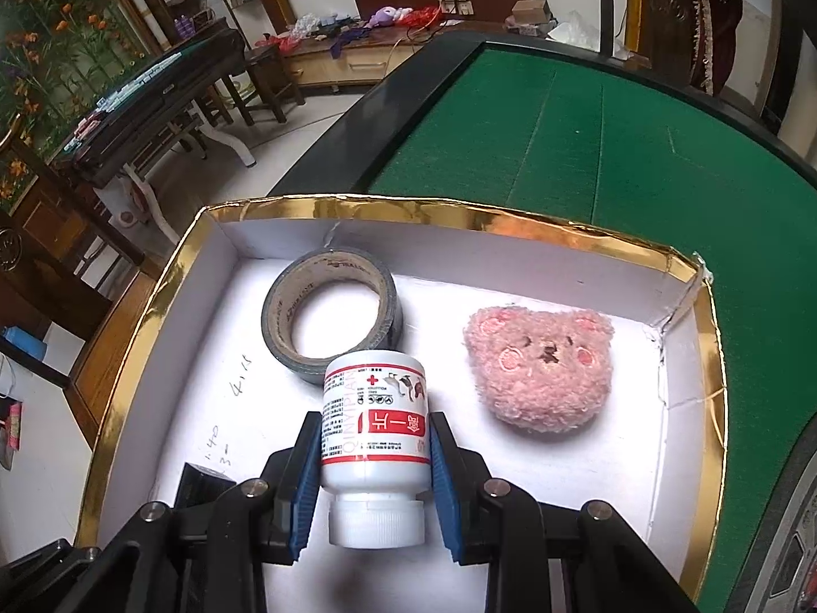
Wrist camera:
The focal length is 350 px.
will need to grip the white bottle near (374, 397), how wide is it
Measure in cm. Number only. 3.2
